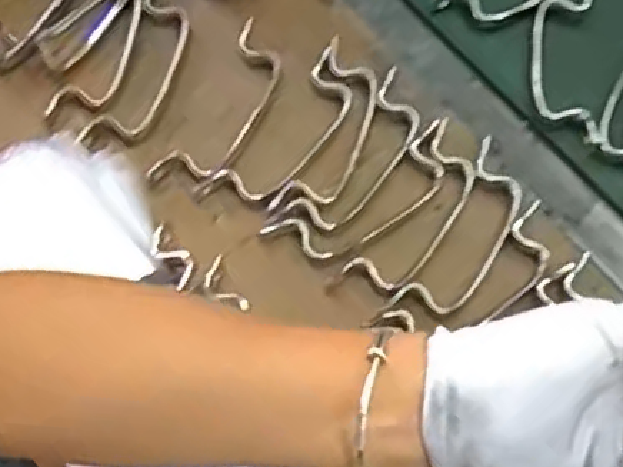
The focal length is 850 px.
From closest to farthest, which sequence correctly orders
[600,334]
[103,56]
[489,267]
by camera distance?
[600,334]
[489,267]
[103,56]

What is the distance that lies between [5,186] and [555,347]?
0.317 metres

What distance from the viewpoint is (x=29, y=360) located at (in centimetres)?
33.2

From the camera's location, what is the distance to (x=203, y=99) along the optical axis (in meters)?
0.542

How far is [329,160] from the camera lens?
20.37 inches

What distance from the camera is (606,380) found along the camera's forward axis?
33.8 cm

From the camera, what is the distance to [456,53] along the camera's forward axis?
1.841ft

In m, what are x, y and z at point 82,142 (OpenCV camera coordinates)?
(-0.140, -0.056, 0.519)

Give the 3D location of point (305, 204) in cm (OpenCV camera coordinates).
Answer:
(-0.4, -1.7, 49.9)

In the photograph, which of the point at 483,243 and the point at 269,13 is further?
the point at 269,13

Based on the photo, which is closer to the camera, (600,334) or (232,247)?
(600,334)

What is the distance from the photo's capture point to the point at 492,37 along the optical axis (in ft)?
1.850

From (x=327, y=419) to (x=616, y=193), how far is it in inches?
11.05

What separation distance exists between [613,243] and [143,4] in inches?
13.00

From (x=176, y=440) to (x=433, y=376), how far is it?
0.342ft

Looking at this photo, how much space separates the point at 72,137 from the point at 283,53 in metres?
0.142

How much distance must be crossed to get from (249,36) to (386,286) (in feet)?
0.625

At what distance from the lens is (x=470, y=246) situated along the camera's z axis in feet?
1.617

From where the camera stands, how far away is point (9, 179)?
481mm

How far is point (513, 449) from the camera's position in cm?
32.4

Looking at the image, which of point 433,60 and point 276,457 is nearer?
point 276,457

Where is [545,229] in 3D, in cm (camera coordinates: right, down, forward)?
(13.9, -0.3, 50.4)

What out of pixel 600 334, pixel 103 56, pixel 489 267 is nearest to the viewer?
pixel 600 334
